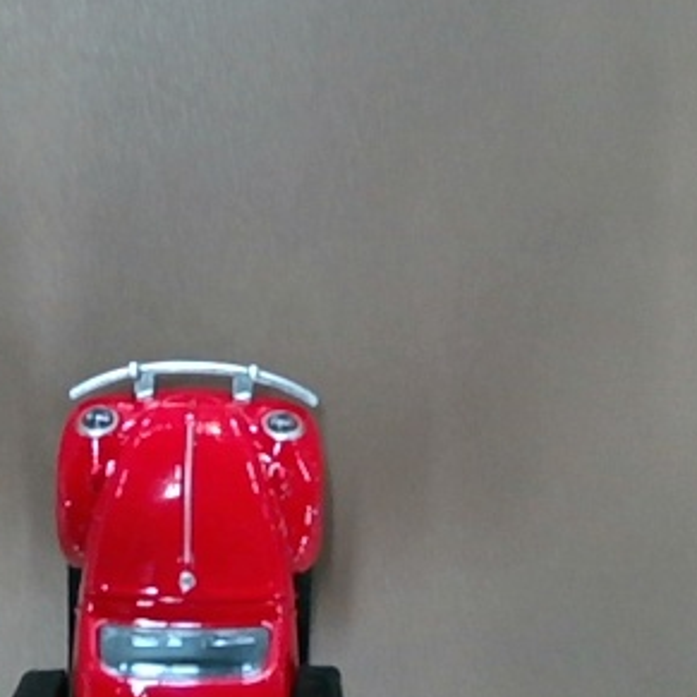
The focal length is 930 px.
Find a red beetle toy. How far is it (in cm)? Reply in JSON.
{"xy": [188, 485], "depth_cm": 14.1}
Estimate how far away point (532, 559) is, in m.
0.17
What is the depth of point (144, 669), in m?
0.14
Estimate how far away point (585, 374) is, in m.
0.17
